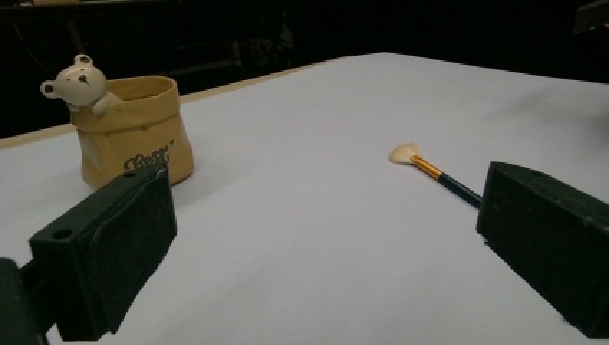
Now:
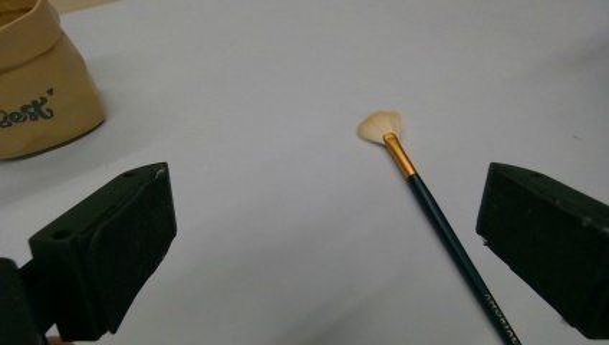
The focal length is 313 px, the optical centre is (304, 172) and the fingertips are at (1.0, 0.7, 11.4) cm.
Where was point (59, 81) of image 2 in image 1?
[177, 135]
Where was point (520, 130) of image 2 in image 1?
[499, 147]
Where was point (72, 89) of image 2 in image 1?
[181, 144]
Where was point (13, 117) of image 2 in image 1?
[146, 160]
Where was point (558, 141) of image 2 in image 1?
[528, 151]
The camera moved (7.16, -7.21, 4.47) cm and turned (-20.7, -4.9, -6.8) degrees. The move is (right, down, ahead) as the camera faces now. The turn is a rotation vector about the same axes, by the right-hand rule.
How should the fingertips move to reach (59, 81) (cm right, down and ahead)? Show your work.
In image 1: (177, 135)
Lens distortion: small
Without the rotation = (177, 135) rotated by (20.7, 4.9, 6.8) degrees = (206, -3)
Shift in x = 206 - 59 = 147 px
Pixels from centre = 206 - 304 = -98 px
Depth = (focal length · move right - pixels from centre · move ahead) / shift = (313 · 7.16 - (-98) · 4.47) / 147 = (2241.08 - (-438.06)) / 147 = 2679.14 / 147 = 18.2 cm
Right of the camera ≈ -14.4 cm
Down from the camera ≈ -5.4 cm
From the fingertips = (right, down, depth) - fingertips = (-14.4, -5.4, 18.2) - (1.0, 0.7, 11.4) = (-15.4, -6.1, 6.8) cm
Would the fingertips close on that exact spot? no
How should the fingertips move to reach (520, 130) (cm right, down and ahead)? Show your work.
In image 1: (499, 147)
Lens distortion: small
Without the rotation = (499, 147) rotated by (20.7, 4.9, 6.8) degrees = (568, 49)
Shift in y = 49 - 130 = -81 px
Pixels from centre = 49 - 172 = -123 px
Depth = (focal length · move down - pixels from centre · move ahead) / shift = (313 · (-7.21) - (-123) · 4.47) / (-81) = (-2256.73 - (-549.81)) / (-81) = -1706.92 / (-81) = 21.1 cm
Right of the camera ≈ 14.7 cm
Down from the camera ≈ -2.9 cm
From the fingertips = (right, down, depth) - fingertips = (14.7, -2.9, 21.1) - (1.0, 0.7, 11.4) = (13.7, -3.6, 9.7) cm
Would the fingertips close on that exact spot? no
